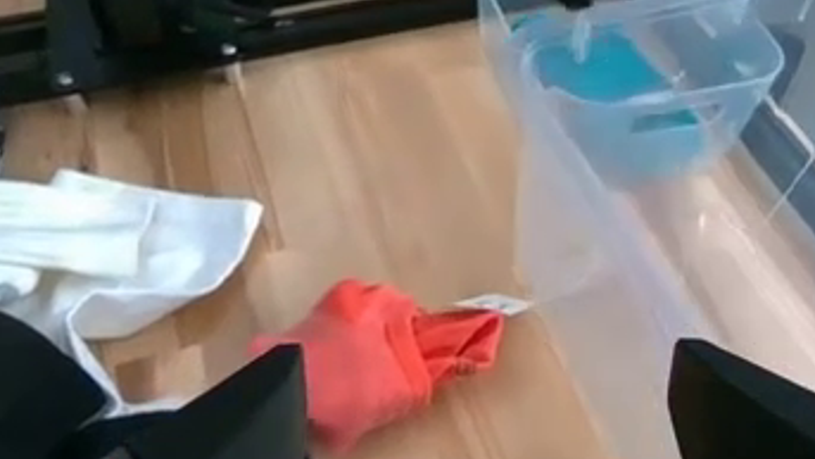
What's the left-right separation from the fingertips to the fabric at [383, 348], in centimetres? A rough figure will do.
4 to the left
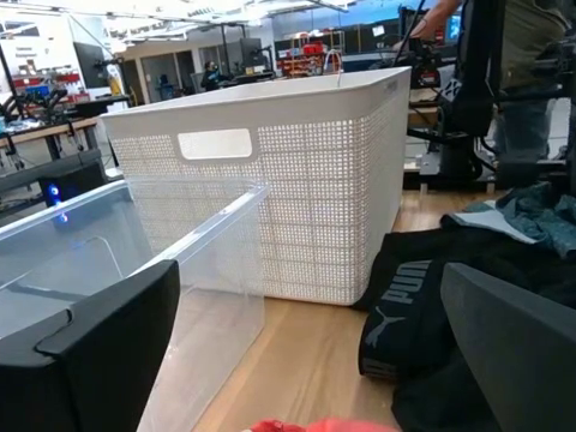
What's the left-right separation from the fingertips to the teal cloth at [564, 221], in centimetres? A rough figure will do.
29 to the right
